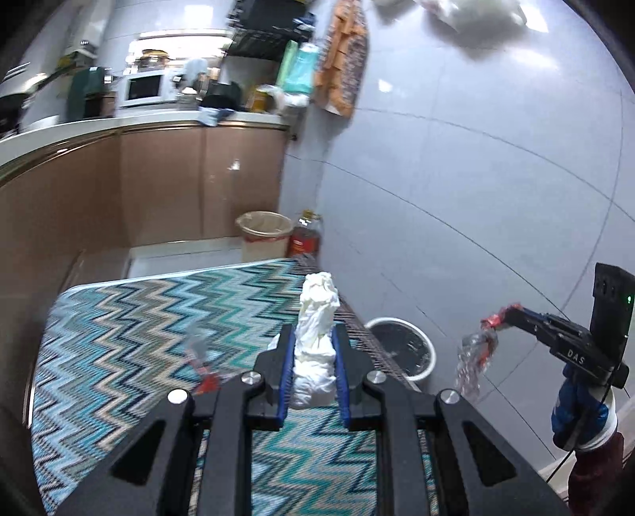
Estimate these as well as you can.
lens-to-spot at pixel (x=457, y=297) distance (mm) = 644
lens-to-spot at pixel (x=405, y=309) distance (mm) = 847
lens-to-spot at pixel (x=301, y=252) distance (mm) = 1285
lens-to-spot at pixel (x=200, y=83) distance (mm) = 1048
